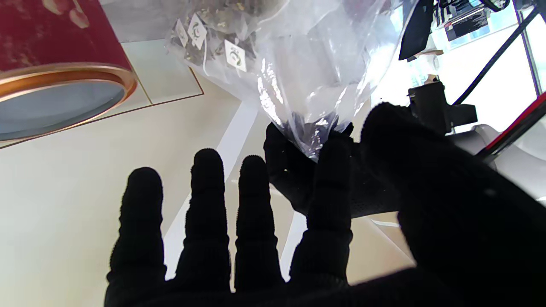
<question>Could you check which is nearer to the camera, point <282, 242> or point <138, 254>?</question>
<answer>point <138, 254></answer>
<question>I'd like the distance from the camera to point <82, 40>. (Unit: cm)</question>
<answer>about 11.1 cm</answer>
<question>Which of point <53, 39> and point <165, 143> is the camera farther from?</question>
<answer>point <165, 143></answer>
